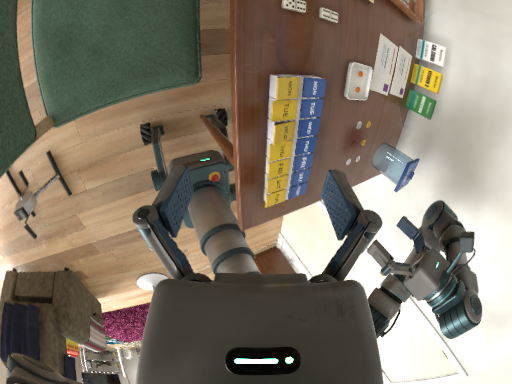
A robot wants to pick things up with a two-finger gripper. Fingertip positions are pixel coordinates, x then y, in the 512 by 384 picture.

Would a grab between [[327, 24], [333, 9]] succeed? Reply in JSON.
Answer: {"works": false, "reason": "slips"}

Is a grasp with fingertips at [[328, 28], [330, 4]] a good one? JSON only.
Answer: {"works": true}

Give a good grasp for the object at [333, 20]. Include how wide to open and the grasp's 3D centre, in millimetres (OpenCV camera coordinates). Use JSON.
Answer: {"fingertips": [[326, 25], [328, 5]], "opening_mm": 45, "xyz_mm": [131, -322, 232]}

